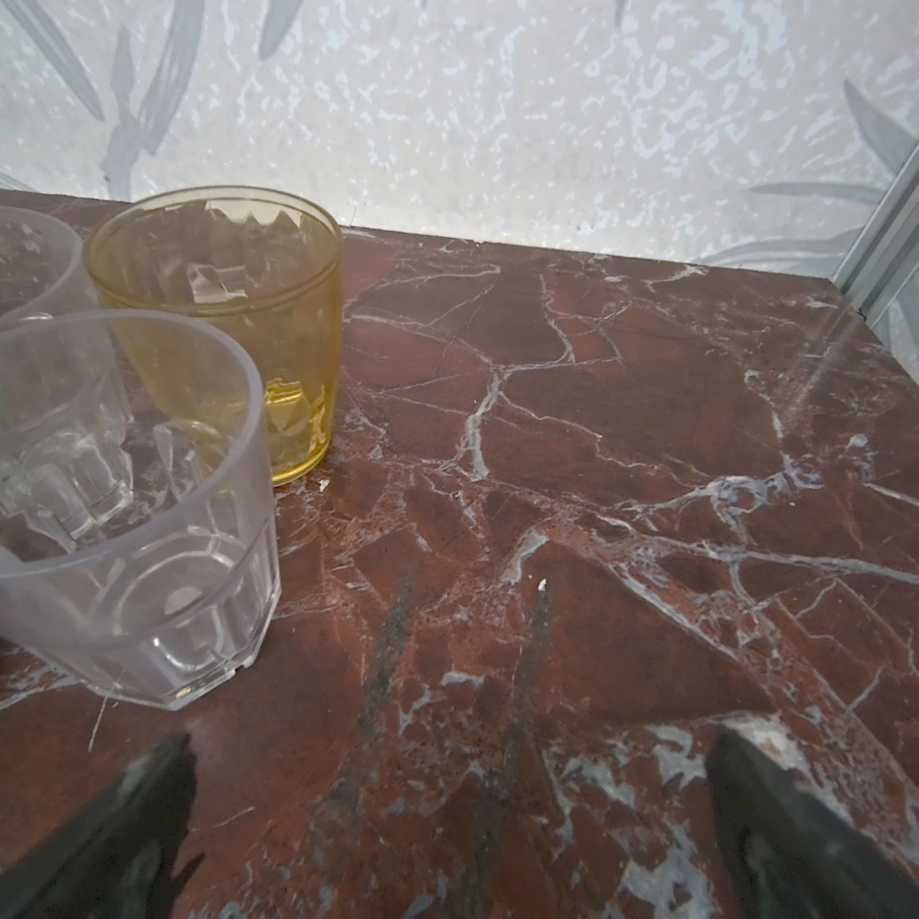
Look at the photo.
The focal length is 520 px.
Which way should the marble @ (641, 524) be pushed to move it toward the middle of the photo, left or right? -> Left
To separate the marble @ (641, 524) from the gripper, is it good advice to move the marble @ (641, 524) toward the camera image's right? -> Yes
